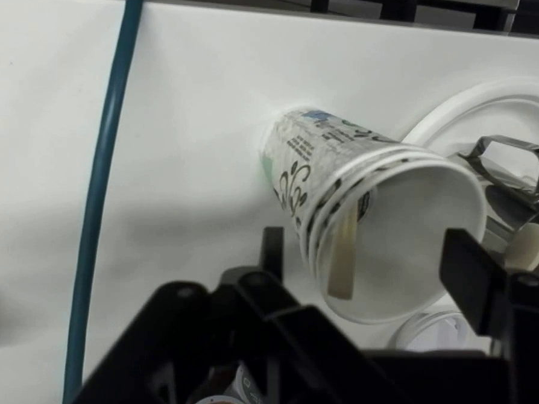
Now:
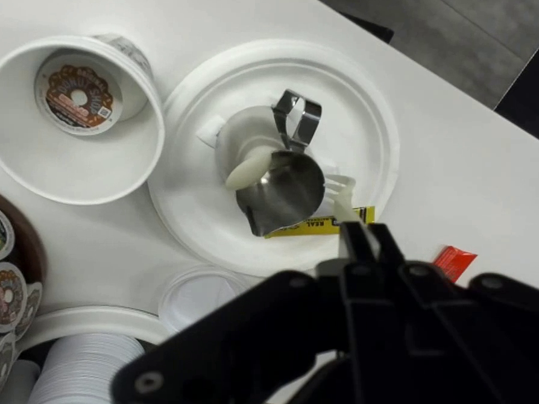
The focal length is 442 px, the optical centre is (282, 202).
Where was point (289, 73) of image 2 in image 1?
[470, 115]
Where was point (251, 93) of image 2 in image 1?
[435, 148]
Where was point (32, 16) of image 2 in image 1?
[232, 179]
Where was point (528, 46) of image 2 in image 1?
out of view
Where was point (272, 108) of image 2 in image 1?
[463, 156]
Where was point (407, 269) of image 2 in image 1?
on the gripper
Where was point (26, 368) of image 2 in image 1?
out of view
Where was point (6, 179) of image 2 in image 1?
hidden
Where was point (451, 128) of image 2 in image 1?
out of view
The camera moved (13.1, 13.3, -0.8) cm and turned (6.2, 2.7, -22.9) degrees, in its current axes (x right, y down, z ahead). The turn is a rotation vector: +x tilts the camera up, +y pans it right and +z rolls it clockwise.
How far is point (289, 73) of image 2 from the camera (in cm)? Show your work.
Match in image 1: (470, 115)
Lens distortion: small
Without the rotation = (470, 115) rotated by (-6.2, -2.7, 22.9) degrees = (454, 237)
Disparity in x = 454 - 289 = 165 px
Pixels from centre = 454 - 282 = 172 px
Depth = (focal length * move right - pixels from centre * move ahead) / disparity = (442 * 13.1 - 172 * (-0.8)) / 165 = (5790.2 - (-137.6)) / 165 = 5927.8 / 165 = 35.9 cm
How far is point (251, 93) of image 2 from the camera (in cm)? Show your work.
Match in image 1: (435, 148)
Lens distortion: small
Without the rotation = (435, 148) rotated by (-6.2, -2.7, 22.9) degrees = (412, 254)
Disparity in x = 412 - 251 = 161 px
Pixels from centre = 412 - 282 = 130 px
Depth = (focal length * move right - pixels from centre * move ahead) / disparity = (442 * 13.1 - 130 * (-0.8)) / 161 = (5790.2 - (-104)) / 161 = 5894.2 / 161 = 36.6 cm
